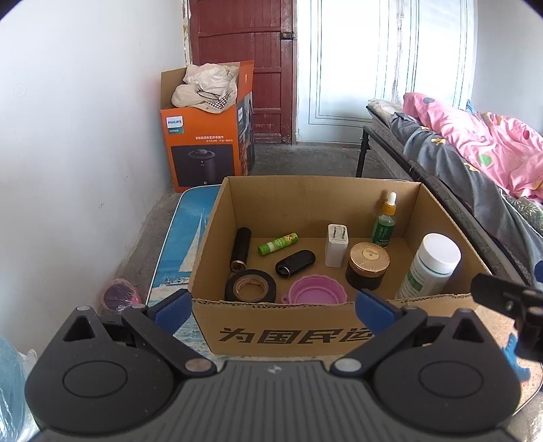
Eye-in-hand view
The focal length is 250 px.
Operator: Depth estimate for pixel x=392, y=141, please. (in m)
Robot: The camera is 1.05 metres from pixel x=392, y=141.
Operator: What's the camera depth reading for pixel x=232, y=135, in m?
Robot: Roughly 1.24 metres from the viewpoint.
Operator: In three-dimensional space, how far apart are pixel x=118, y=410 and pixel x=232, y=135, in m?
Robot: approx 1.33 metres
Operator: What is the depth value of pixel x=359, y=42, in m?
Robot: I'd say 1.51 metres.
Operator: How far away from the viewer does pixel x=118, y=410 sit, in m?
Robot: Somewhere near 0.04 metres.
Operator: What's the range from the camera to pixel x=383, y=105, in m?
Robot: Looks like 1.09 metres.
